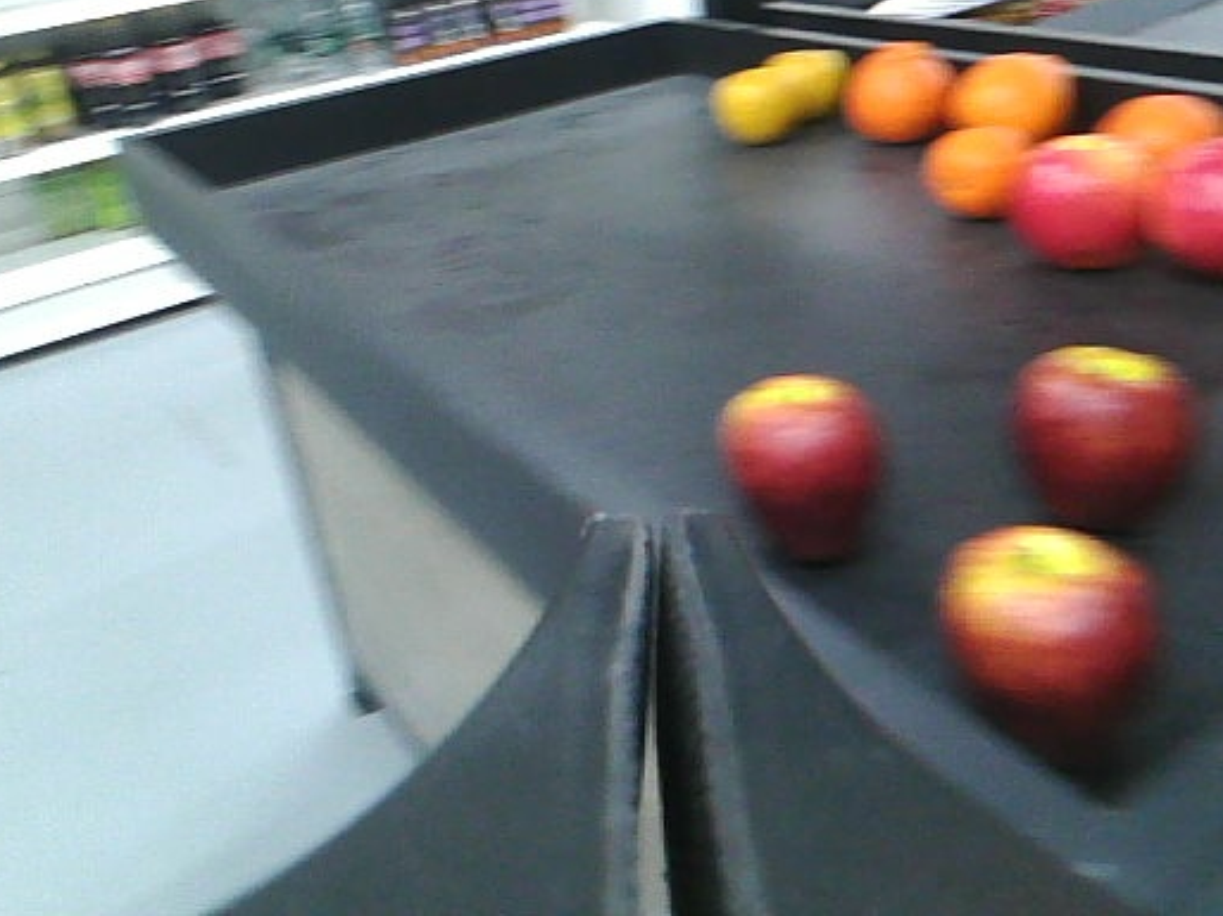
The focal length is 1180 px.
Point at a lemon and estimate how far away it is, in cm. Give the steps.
Position in the image: (755, 108)
Edge pixels: (714, 115), (796, 97)
Span in the image = sqrt((796 - 714)^2 + (115 - 97)^2) = 84 px
True span ≈ 8.4 cm
Distance = focal length * true span / span in the image = 1180 * 8.4 / 84 = 118.0 cm
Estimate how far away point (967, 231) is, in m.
0.925
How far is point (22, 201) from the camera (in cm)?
291.0
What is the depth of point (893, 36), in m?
1.348
